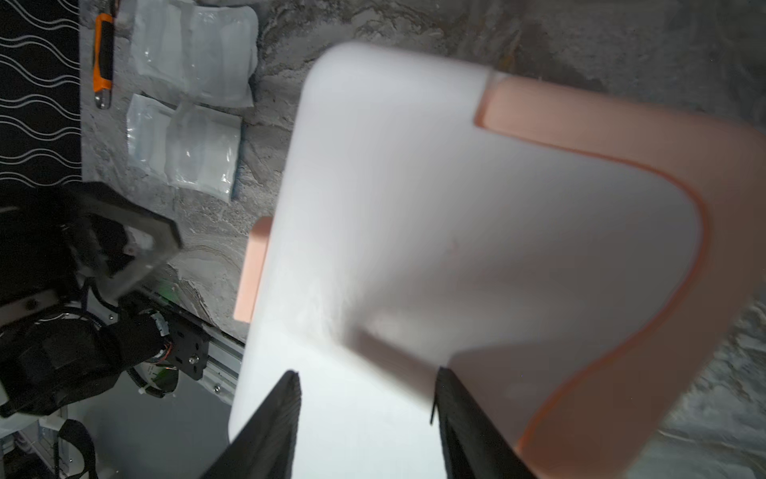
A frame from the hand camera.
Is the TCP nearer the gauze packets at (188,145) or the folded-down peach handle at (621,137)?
The folded-down peach handle

